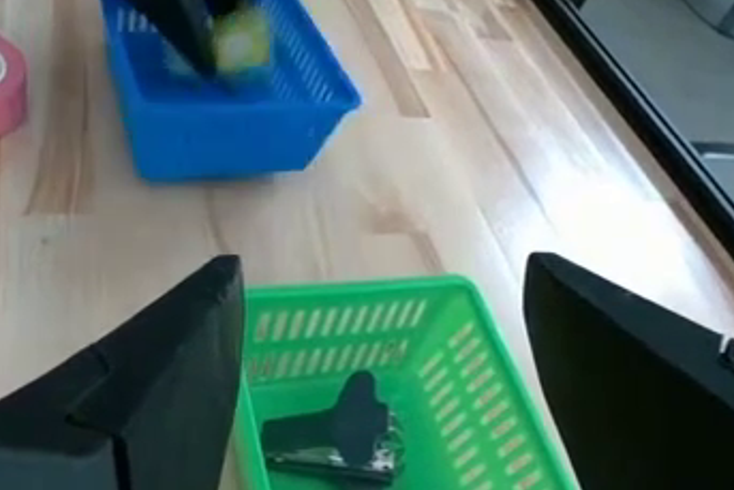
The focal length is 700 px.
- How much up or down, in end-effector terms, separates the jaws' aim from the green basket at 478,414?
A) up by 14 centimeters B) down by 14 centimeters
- B)
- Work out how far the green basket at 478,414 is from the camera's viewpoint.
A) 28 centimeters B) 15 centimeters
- A)
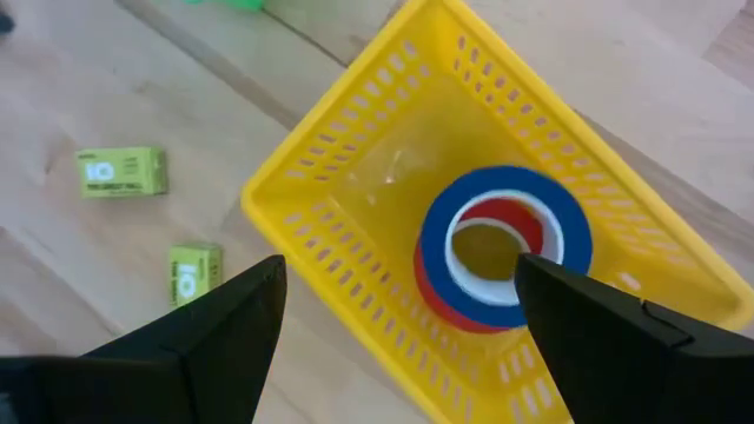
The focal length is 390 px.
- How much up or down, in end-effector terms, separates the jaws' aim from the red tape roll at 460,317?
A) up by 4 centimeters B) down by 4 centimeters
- B)
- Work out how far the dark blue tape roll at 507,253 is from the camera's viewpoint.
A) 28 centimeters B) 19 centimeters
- B)
